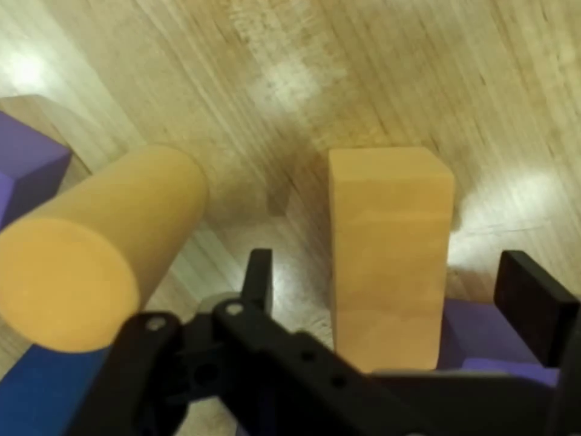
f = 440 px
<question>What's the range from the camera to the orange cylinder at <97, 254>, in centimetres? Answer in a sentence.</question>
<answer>Seen from the camera, the orange cylinder at <97, 254> lies at a depth of 10.6 cm.</answer>
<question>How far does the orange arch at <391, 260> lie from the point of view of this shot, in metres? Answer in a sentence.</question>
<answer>From where the picture was taken, the orange arch at <391, 260> is about 0.145 m away.</answer>
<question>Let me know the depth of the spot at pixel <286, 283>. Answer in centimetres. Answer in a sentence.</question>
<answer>The camera sees the spot at pixel <286, 283> at a depth of 19.7 cm.</answer>
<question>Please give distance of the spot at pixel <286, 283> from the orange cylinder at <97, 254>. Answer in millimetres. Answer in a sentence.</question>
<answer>A string stretched from the spot at pixel <286, 283> to the orange cylinder at <97, 254> would measure 102 mm.</answer>
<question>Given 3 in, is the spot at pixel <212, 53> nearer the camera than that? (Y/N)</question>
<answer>N</answer>
